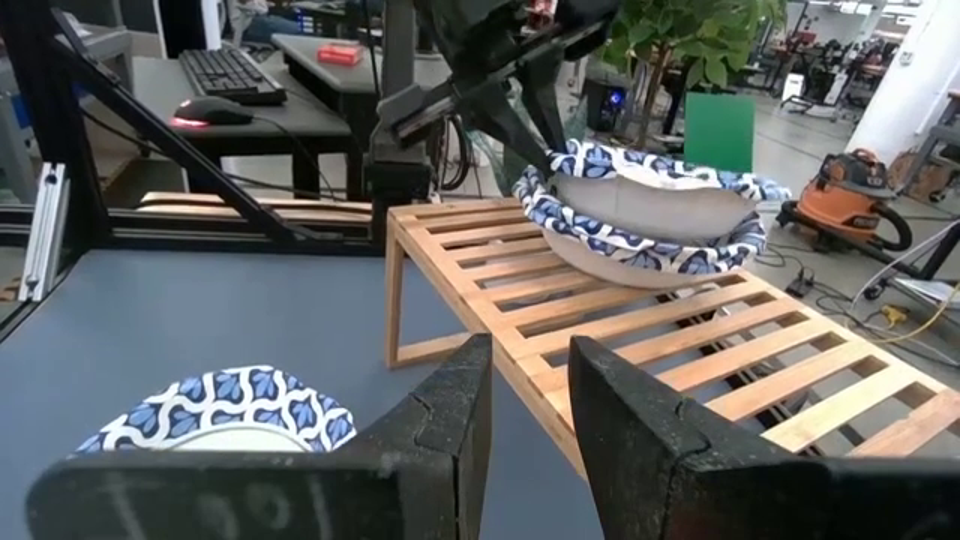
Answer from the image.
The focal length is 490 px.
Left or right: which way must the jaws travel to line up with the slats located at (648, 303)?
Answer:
Right, no doubt.
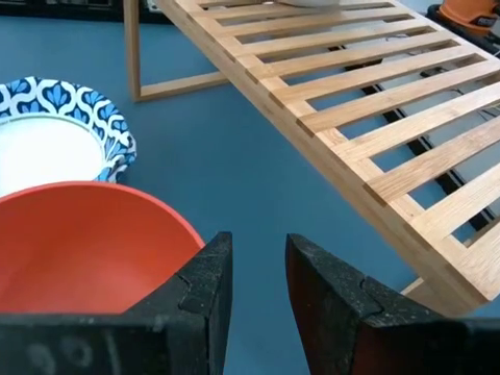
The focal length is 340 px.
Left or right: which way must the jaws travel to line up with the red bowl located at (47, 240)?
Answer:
Left, no doubt.
